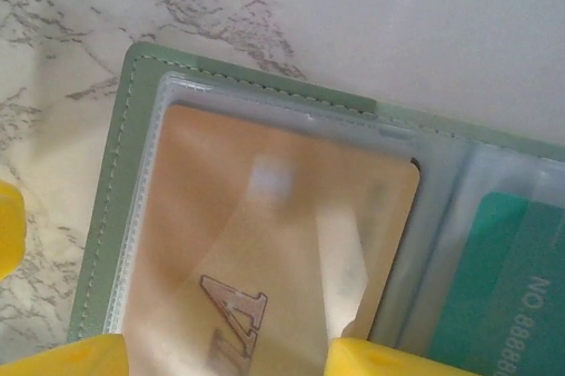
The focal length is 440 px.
- To crop the tan-gold credit card at <260, 230> out of this picture while leaving the teal card at <516, 285> in, which edge, left or right, should the crop come from?
- Left
- If the teal card at <516, 285> slides right in the image, does the sideways gap between it and the tan-gold credit card at <260, 230> get smaller?
- No
